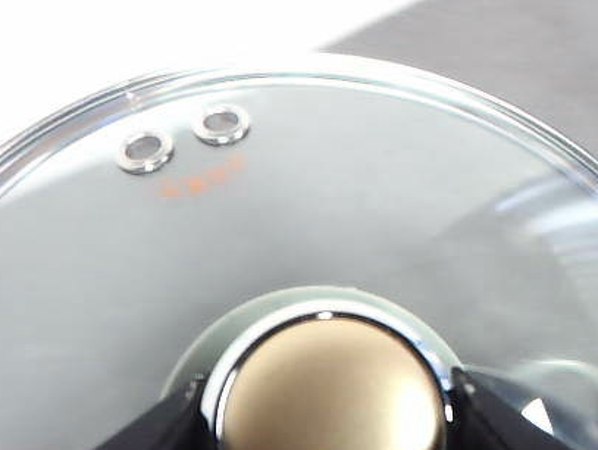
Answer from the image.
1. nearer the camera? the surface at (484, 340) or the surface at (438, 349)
The surface at (438, 349)
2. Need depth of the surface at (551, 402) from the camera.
166 millimetres
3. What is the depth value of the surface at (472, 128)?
198 millimetres
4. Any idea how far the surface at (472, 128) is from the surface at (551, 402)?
82 millimetres
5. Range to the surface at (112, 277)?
178 millimetres
